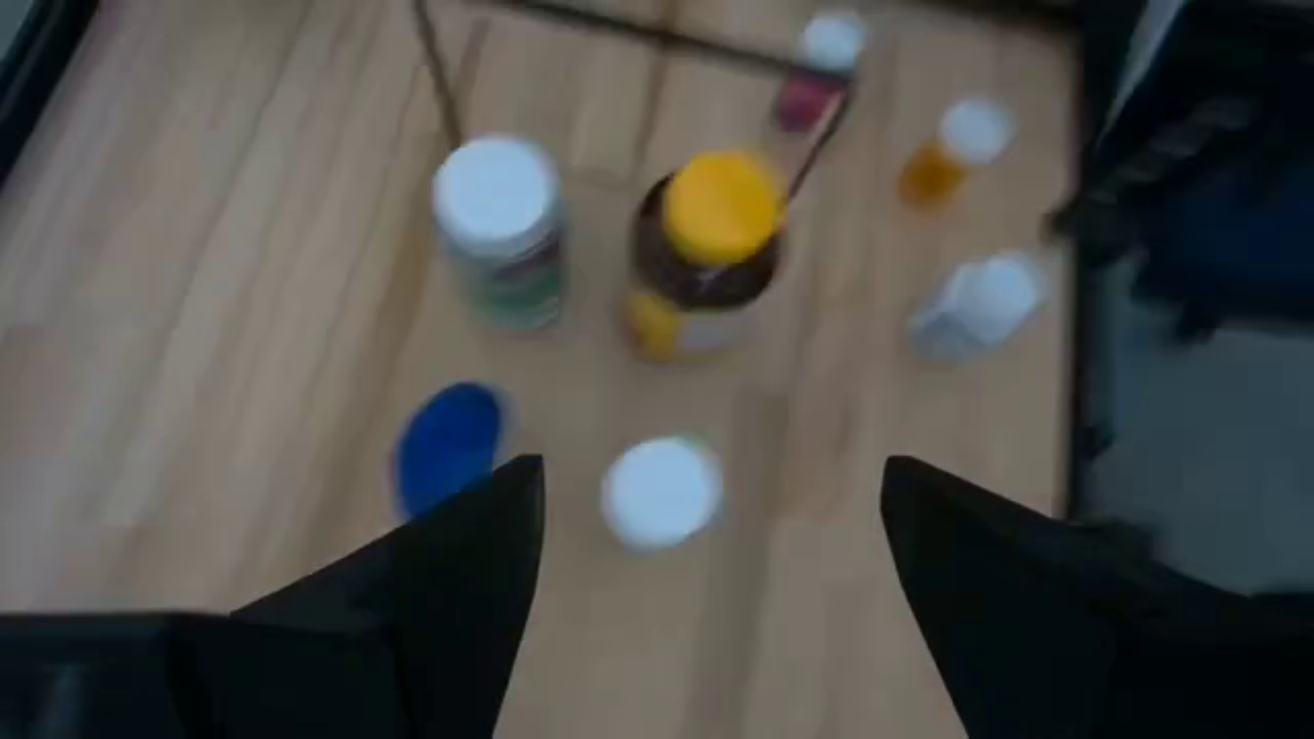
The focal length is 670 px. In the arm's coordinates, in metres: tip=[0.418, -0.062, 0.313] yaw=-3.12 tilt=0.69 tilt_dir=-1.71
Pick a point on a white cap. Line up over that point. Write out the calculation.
White cap: at (662, 493)
Going straight down, the gripper lands at: (617, 570)
Offset right in the image ≈ 0.012 m
Offset up in the image ≈ 0.027 m
Image right, in the arm's axes = (cos(yaw), sin(yaw)) = (cos(-3.12), sin(-3.12)) = (-1.000, -0.022)
Image up, in the arm's axes = (-sin(yaw), cos(yaw)) = (0.022, -1.000)
Move = offset right · image right + offset up · image up = 0.012 · (-1.000, -0.022) + 0.027 · (0.022, -1.000) = (-0.011, -0.027) m
Target = tip + move = (0.418, -0.062) + (-0.011, -0.027) = (0.407, -0.089) m
Distance to move = √((-0.011)² + (-0.027)²) = 0.029 m
Lined up before moving (within 0.02 m)? 0.029 ≥ 0.02, so no
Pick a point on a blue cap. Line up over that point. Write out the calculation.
Blue cap: at (450, 450)
Going straight down, the gripper lands at: (617, 570)
Offset right in the image ≈ -0.077 m
Offset up in the image ≈ 0.043 m
Image right, in the arm's axes = (cos(yaw), sin(yaw)) = (cos(-3.12), sin(-3.12)) = (-1.000, -0.022)
Image up, in the arm's axes = (-sin(yaw), cos(yaw)) = (0.022, -1.000)
Move = offset right · image right + offset up · image up = -0.077 · (-1.000, -0.022) + 0.043 · (0.022, -1.000) = (0.078, -0.041) m
Target = tip + move = (0.418, -0.062) + (0.078, -0.041) = (0.496, -0.103) m
Distance to move = √(0.078² + (-0.041)²) = 0.088 m
Lined up before moving (within 0.02 m)? 0.088 ≥ 0.02, so no
